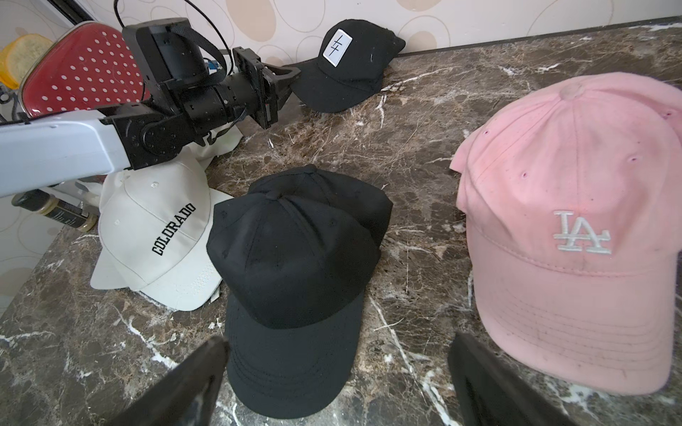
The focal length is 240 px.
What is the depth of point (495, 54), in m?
0.384
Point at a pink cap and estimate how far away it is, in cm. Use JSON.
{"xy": [575, 228], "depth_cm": 19.0}
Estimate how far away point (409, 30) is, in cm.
44.9
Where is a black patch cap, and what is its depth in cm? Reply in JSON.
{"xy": [347, 70], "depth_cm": 40.3}
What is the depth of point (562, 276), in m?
0.187
